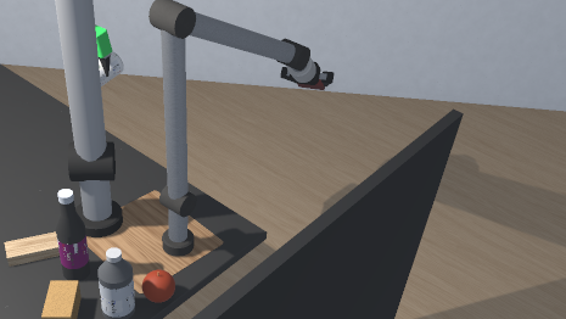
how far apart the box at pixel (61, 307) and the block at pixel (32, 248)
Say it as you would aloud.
twenty-two centimetres
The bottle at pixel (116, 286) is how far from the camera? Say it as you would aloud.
one hundred twenty-five centimetres
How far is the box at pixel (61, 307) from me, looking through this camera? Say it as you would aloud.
one hundred twenty-six centimetres
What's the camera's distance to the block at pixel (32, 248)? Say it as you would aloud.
one hundred forty-two centimetres
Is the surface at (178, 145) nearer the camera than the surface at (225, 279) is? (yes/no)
yes
